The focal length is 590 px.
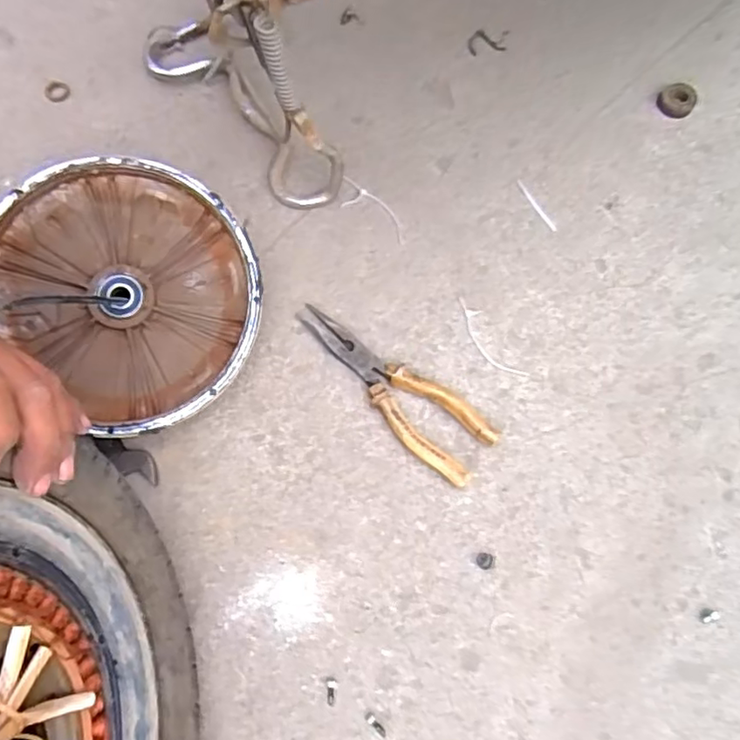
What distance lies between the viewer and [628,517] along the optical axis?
462 mm

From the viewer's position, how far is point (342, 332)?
0.502 meters

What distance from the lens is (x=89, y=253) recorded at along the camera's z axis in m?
0.477

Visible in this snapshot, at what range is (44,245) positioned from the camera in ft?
1.547

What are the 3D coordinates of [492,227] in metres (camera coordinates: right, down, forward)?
(0.113, -0.132, 0.548)

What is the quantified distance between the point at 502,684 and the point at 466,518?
0.119 meters

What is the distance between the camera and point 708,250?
1.756 feet

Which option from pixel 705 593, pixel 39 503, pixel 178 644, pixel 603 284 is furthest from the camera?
pixel 603 284

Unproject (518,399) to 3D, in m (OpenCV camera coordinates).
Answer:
(0.124, 0.025, 0.494)

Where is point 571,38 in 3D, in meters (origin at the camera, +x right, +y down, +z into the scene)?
(0.208, -0.342, 0.617)

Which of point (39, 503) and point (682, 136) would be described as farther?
point (682, 136)

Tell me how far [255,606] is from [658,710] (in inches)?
11.77

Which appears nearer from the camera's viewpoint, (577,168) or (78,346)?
(78,346)

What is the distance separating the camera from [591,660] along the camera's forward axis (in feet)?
1.408

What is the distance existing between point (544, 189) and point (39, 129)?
0.497m

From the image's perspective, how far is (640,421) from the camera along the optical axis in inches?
19.16

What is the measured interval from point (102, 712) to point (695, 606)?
0.409 m

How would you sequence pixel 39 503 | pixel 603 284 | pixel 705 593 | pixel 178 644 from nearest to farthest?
1. pixel 39 503
2. pixel 178 644
3. pixel 705 593
4. pixel 603 284

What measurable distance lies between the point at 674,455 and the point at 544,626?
0.567 feet

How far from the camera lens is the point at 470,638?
0.435 metres

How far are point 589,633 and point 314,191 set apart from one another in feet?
1.431

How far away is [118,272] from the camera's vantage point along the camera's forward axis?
469mm

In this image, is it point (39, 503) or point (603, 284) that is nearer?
point (39, 503)
